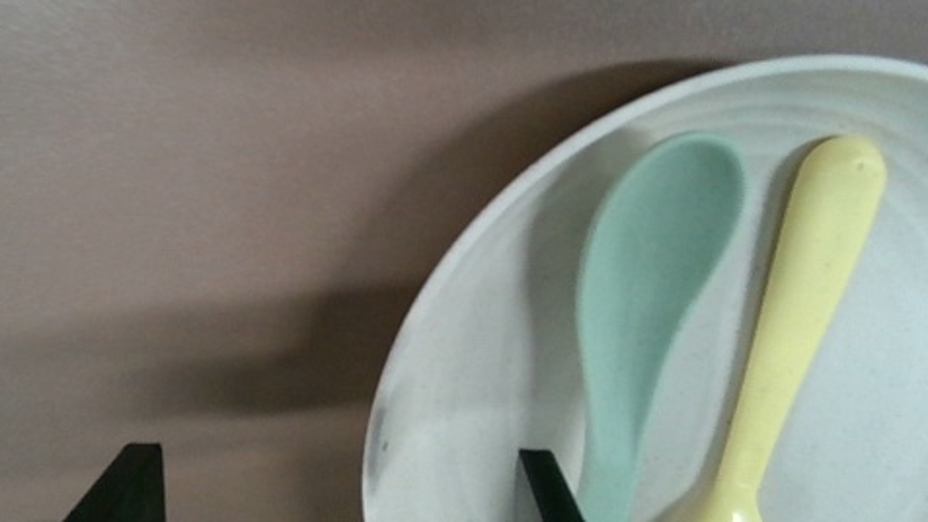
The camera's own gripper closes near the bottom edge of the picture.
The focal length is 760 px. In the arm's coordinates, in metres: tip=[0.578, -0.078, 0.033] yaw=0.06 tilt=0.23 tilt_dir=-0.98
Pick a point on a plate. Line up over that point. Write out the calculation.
Plate: pixel (880, 493)
Spot straight below the gripper: (330, 418)
Offset right in the picture ≈ 0.166 m
Offset up in the picture ≈ -0.043 m
Picture right, in the arm's axes = (cos(yaw), sin(yaw)) = (cos(0.06), sin(0.06)) = (0.998, 0.060)
Picture up, in the arm's axes = (-sin(yaw), cos(yaw)) = (-0.060, 0.998)
Move = offset right · picture right + offset up · picture up = 0.166 · (0.998, 0.060) + (-0.043) · (-0.060, 0.998) = (0.168, -0.033) m
Goal = tip + move = (0.578, -0.078) + (0.168, -0.033) = (0.746, -0.111) m
Distance to move = √(0.168² + (-0.033)²) = 0.171 m
Lined up before moving (within 0.02 m)? 0.171 ≥ 0.02, so no
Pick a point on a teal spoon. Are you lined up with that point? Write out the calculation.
Teal spoon: pixel (663, 224)
Spot straight below the gripper: (330, 418)
Offset right in the picture ≈ 0.078 m
Offset up in the picture ≈ 0.053 m
Picture right, in the arm's axes = (cos(yaw), sin(yaw)) = (cos(0.06), sin(0.06)) = (0.998, 0.060)
Picture up, in the arm's axes = (-sin(yaw), cos(yaw)) = (-0.060, 0.998)
Move = offset right · picture right + offset up · picture up = 0.078 · (0.998, 0.060) + 0.053 · (-0.060, 0.998) = (0.075, 0.058) m
Goal = tip + move = (0.578, -0.078) + (0.075, 0.058) = (0.653, -0.020) m
Distance to move = √(0.075² + 0.058²) = 0.095 m
Lined up (within 0.02 m)? 0.095 ≥ 0.02, so no
